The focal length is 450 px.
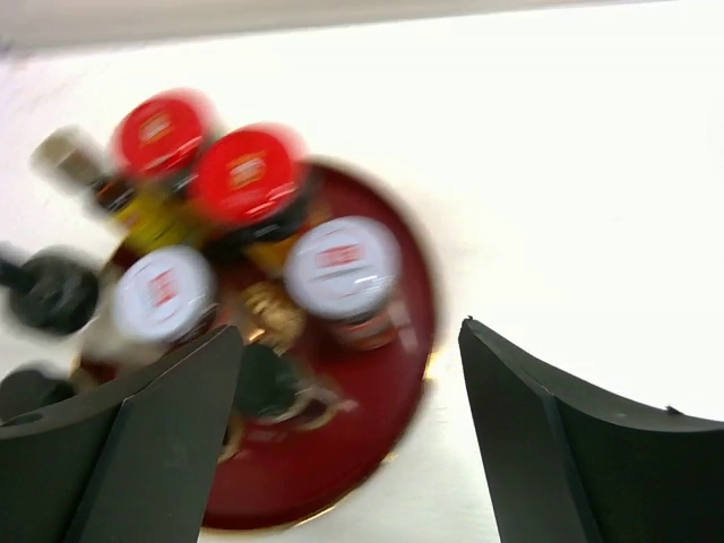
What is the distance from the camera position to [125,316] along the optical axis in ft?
0.913

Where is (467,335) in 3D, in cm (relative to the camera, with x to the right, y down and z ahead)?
(3.3, 1.9, 14.1)

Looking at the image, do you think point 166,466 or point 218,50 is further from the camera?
point 218,50

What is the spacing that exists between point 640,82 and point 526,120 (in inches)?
4.14

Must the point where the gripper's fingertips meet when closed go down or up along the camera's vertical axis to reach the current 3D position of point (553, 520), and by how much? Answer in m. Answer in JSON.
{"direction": "down", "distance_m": 0.024}

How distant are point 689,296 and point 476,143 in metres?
0.205

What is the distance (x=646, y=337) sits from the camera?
0.308m

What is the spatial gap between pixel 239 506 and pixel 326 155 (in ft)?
0.992

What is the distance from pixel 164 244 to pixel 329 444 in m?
0.198

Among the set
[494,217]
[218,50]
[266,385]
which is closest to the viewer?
[266,385]

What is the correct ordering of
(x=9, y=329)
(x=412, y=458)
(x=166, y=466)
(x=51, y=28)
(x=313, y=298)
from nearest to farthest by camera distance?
(x=166, y=466) < (x=313, y=298) < (x=412, y=458) < (x=9, y=329) < (x=51, y=28)

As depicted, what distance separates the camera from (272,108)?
460 mm

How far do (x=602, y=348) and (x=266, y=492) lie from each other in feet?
0.843

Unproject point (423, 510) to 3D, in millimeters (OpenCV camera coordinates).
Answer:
(40, 156, 293)

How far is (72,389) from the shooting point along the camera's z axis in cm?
26.8

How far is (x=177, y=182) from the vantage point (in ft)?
0.928

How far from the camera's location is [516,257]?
1.142 feet

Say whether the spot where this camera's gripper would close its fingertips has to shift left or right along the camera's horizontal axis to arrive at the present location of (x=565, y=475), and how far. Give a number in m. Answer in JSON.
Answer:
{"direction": "right", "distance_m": 0.038}

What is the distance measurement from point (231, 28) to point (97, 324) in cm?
39.9

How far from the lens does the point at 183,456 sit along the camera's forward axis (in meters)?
0.103

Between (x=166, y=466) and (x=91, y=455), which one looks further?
(x=166, y=466)

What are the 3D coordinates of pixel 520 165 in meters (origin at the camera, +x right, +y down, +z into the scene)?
(0.134, -0.094, 0.379)

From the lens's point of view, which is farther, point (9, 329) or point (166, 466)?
point (9, 329)

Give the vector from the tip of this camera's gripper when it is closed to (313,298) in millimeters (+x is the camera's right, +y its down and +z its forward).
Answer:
(-24, -6, 109)

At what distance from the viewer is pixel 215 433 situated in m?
0.124

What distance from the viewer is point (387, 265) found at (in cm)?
25.7

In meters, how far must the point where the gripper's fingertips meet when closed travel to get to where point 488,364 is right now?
0.050
